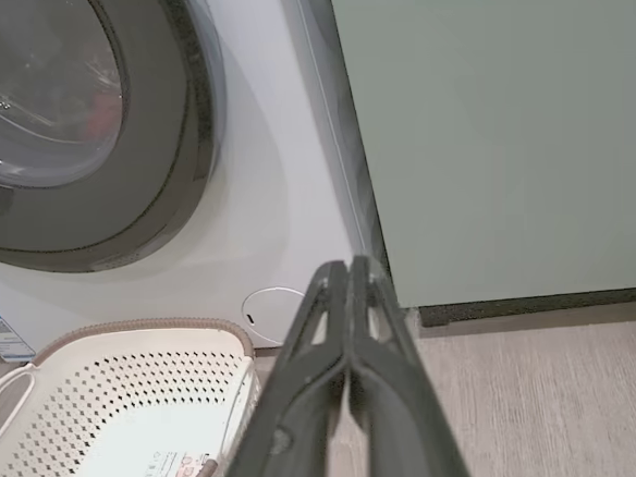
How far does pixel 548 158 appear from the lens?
50.3 centimetres

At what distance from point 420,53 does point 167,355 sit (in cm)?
47.8

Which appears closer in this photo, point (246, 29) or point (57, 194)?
point (246, 29)

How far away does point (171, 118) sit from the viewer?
487 millimetres

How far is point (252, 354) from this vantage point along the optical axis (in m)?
0.581

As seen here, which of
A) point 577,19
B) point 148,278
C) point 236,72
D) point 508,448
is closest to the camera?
point 577,19

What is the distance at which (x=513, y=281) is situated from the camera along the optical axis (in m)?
0.616

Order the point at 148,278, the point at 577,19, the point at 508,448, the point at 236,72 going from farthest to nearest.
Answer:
the point at 148,278
the point at 508,448
the point at 236,72
the point at 577,19

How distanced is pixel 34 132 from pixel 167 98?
22.4cm

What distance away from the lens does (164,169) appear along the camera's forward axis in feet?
1.722

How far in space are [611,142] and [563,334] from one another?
29.2cm

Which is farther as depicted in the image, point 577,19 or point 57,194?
point 57,194

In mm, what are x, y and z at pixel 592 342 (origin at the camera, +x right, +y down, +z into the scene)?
(344, 131, 662)

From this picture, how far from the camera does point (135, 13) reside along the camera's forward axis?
0.433 m

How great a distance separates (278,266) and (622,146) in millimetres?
388

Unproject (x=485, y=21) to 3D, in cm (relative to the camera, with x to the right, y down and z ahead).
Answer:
(13.9, -18.0, 42.4)

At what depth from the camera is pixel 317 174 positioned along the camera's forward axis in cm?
54.1

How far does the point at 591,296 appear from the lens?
2.087ft

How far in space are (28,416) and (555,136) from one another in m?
0.658

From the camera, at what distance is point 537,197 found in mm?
535

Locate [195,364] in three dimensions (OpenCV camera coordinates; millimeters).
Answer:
(-151, 156, 686)

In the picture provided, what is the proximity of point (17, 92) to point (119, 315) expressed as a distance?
1.046 ft

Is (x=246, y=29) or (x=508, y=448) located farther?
(x=508, y=448)
